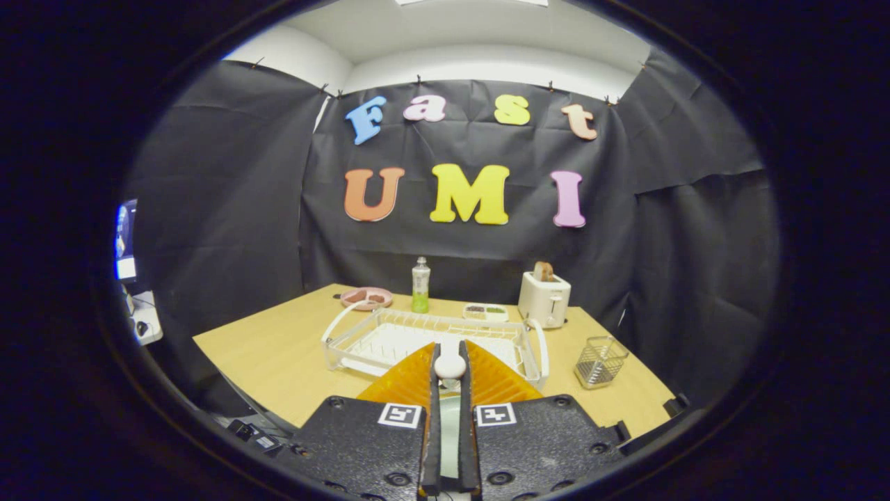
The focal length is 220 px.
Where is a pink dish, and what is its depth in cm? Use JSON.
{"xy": [366, 293], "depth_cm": 84.0}
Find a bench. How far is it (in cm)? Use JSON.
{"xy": [278, 355], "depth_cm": 33.5}
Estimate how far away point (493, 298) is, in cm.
99.6
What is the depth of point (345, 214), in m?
0.99
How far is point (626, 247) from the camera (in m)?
0.91
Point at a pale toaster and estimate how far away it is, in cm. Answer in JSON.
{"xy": [544, 299], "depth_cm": 62.8}
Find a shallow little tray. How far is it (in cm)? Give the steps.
Location: (485, 312)
Edge pixels: (463, 310), (508, 314)
Span in the image = sqrt((508 - 463)^2 + (314 - 310)^2) = 45 px
Actual span ≈ 16.0 cm
Depth = focal length * actual span / span in the image = 220 * 16.0 / 45 = 78.2 cm
